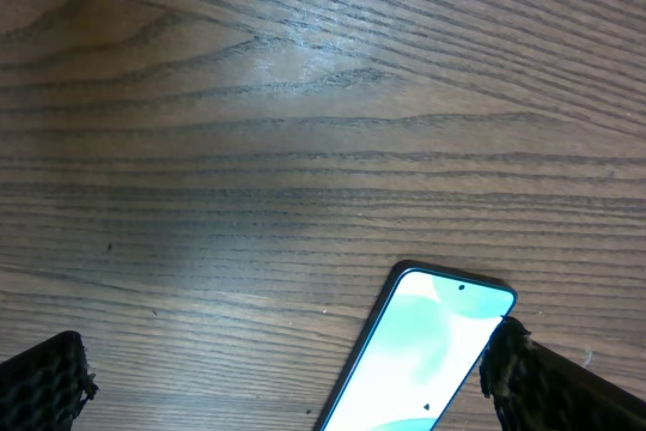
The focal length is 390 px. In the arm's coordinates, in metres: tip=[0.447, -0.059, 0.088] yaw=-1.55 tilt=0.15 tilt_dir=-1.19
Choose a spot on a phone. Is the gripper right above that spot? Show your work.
Phone: pixel (443, 305)
Going straight down, the gripper lands at: (244, 210)
Gap right in the image ≈ 0.107 m
Gap up in the image ≈ -0.058 m
Image right, in the arm's axes = (cos(yaw), sin(yaw)) = (cos(-1.55), sin(-1.55)) = (0.021, -1.000)
Image up, in the arm's axes = (-sin(yaw), cos(yaw)) = (1.000, 0.021)
Move = gap right * image right + gap up * image up = 0.107 * (0.021, -1.000) + (-0.058) * (1.000, 0.021) = (-0.056, -0.108) m
Goal = tip + move = (0.447, -0.059) + (-0.056, -0.108) = (0.391, -0.167) m
Length of the move = sqrt((-0.056)^2 + (-0.108)^2) = 0.122 m
Lined up (within 0.02 m)? 0.122 >= 0.02, so no
